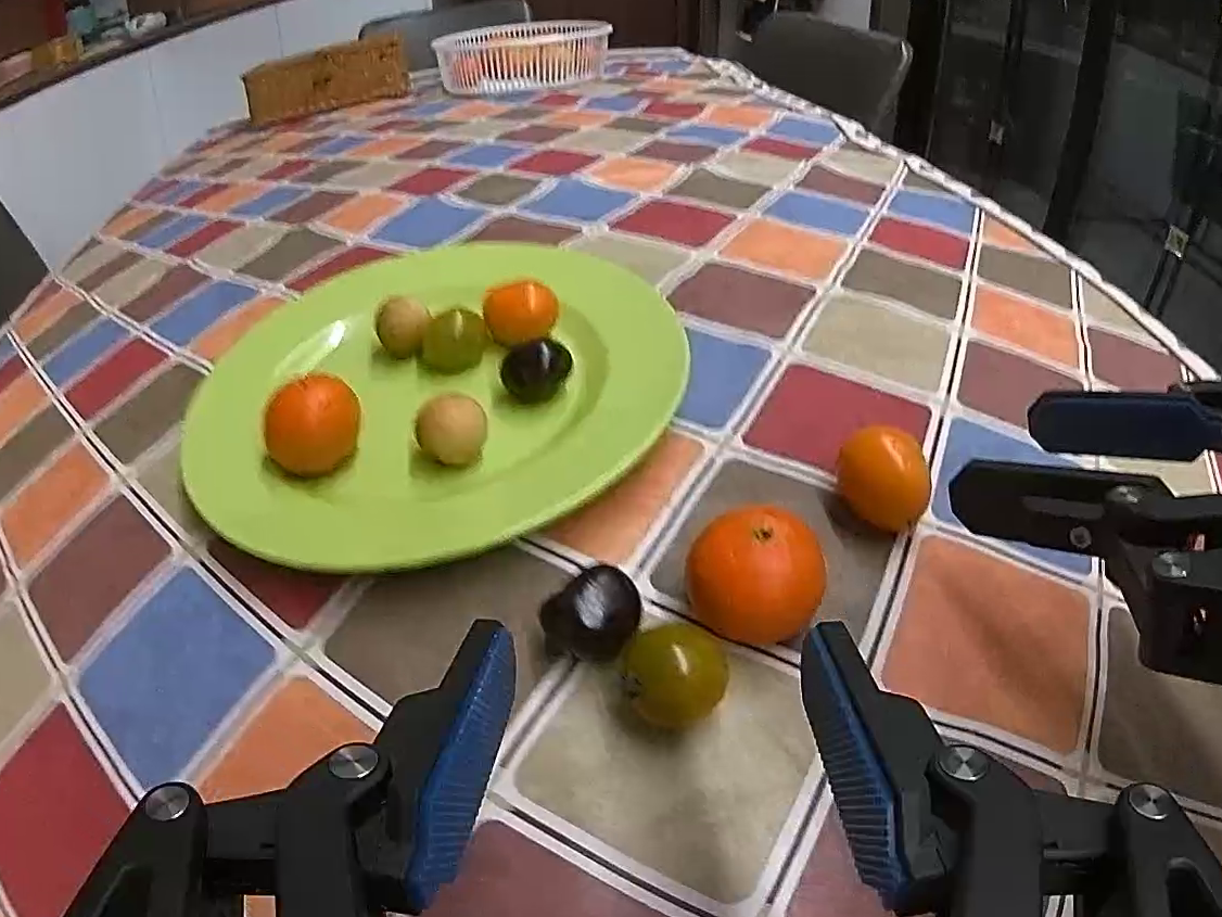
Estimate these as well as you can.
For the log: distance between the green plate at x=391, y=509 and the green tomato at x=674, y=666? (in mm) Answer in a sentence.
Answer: A straight line from the green plate at x=391, y=509 to the green tomato at x=674, y=666 would be 114mm long.
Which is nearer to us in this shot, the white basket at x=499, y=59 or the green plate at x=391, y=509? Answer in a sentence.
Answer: Between the white basket at x=499, y=59 and the green plate at x=391, y=509, the lens is nearest to the green plate.
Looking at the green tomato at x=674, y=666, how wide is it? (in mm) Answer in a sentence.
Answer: Edge to edge, the green tomato at x=674, y=666 spans 27mm.
